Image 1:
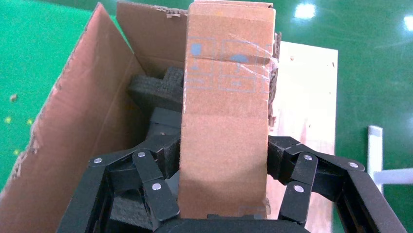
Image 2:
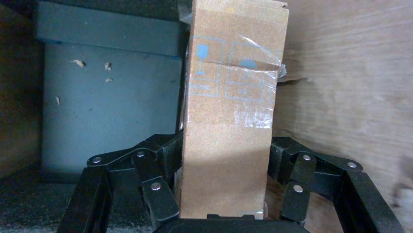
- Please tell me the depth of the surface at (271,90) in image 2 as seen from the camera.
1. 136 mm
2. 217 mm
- 1. 136 mm
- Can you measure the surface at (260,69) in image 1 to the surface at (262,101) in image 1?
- 23 mm
